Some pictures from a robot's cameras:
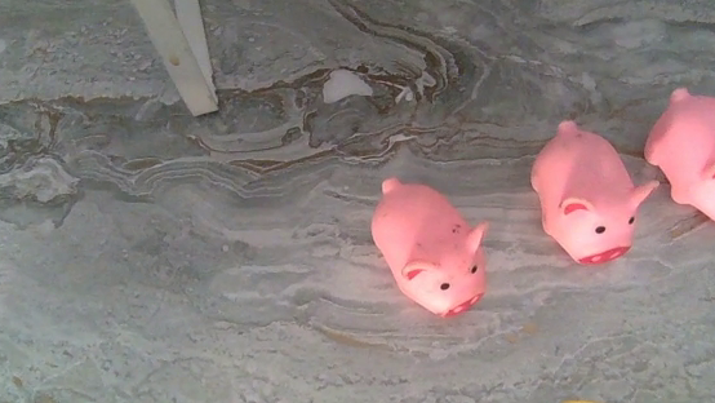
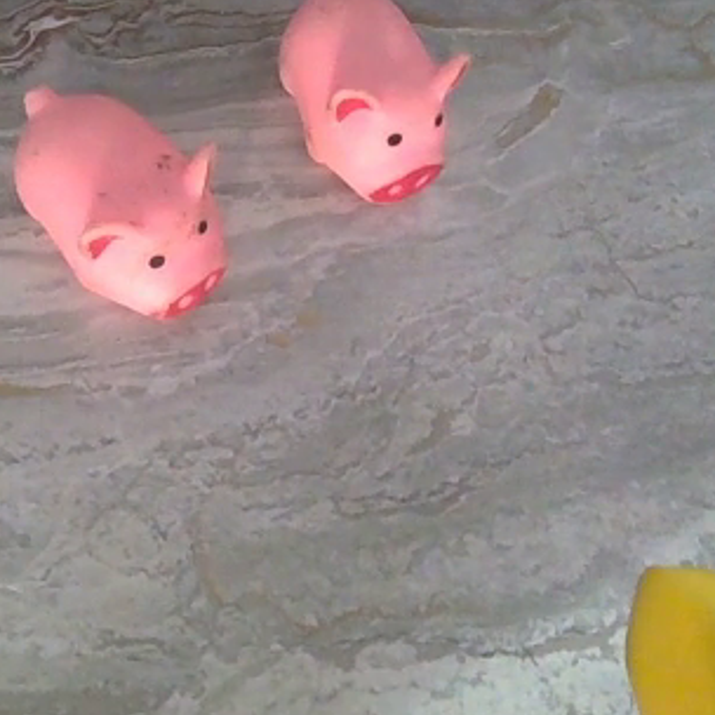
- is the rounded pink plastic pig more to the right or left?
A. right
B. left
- B. left
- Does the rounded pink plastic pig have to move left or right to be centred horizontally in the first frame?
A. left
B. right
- A. left
